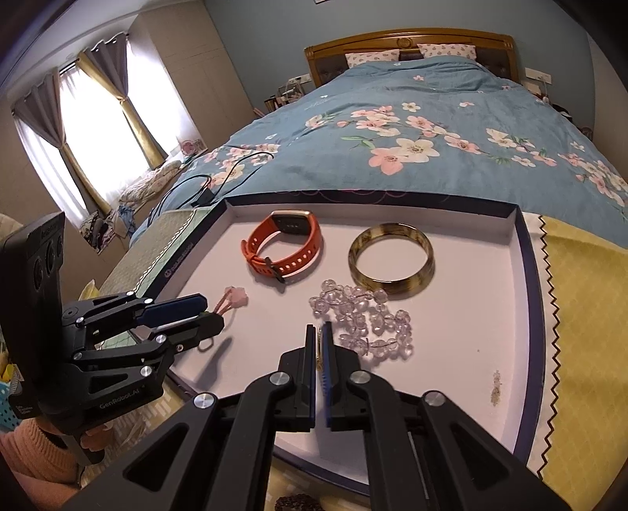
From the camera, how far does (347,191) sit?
7.62 inches

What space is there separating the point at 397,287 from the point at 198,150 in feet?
8.490

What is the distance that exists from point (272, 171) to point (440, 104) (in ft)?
2.186

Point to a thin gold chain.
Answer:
(319, 349)

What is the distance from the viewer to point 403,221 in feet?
0.596

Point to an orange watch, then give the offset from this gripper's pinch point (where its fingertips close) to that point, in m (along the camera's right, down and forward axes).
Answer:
(286, 244), offset (-0.027, -0.062, 0.087)

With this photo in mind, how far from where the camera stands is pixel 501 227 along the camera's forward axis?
0.459 ft

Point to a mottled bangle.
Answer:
(393,259)

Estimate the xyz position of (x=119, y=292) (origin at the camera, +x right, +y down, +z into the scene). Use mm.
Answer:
(-299, 31, 279)

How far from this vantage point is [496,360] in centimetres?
10.0

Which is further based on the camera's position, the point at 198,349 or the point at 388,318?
the point at 198,349

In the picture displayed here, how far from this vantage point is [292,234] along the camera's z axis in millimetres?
222

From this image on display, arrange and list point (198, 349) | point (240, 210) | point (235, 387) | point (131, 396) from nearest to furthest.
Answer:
point (131, 396) → point (235, 387) → point (198, 349) → point (240, 210)

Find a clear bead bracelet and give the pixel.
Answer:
(365, 318)

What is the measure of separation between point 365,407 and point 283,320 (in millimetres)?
104

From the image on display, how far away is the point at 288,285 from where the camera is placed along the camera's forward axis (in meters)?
0.184

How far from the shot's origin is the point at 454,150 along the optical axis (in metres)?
0.370

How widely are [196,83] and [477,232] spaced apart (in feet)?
8.859

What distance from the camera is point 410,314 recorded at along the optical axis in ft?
0.454

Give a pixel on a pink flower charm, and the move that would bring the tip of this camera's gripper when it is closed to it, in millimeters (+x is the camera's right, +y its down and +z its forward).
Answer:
[236,297], offset (-64, -17, 54)

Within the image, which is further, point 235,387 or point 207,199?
point 207,199

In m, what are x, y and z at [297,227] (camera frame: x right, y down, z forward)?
(-0.015, -0.039, 0.207)

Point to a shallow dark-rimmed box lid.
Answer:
(530, 275)
